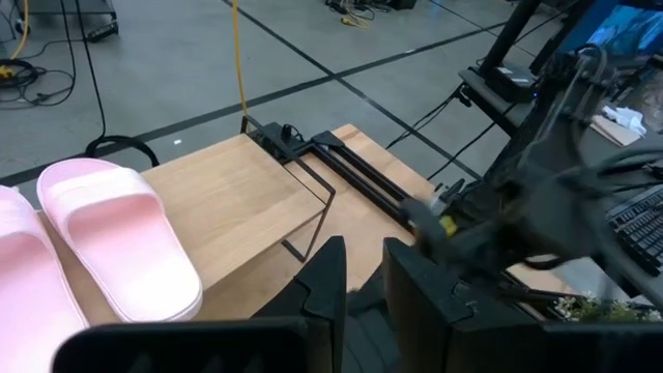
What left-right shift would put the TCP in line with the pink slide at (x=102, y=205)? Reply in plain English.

Seen from the wrist camera, the pink slide at (x=102, y=205) is offset from the fingertips by 9.7 inches to the left.

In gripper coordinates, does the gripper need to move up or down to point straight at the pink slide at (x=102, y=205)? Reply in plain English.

For pointing at the pink slide at (x=102, y=205), the required vertical shift in the tool frame is down.

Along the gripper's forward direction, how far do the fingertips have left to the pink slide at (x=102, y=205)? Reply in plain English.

The fingertips would draw level with the pink slide at (x=102, y=205) after a forward move of 8.4 inches.

